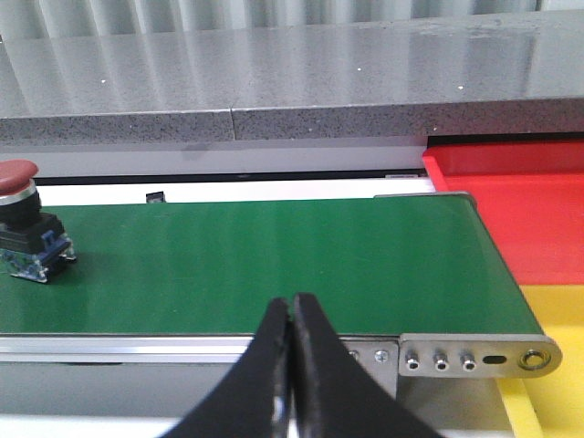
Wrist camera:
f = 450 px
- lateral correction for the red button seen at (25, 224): Left
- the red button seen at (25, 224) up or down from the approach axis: Down
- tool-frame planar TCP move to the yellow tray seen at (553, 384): 160 mm right, then 130 mm down
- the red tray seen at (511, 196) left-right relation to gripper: Right
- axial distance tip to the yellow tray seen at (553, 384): 128 mm
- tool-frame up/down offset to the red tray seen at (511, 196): 87 mm down
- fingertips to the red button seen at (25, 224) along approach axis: 164 mm
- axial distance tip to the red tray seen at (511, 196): 360 mm
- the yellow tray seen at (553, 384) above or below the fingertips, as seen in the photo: Below
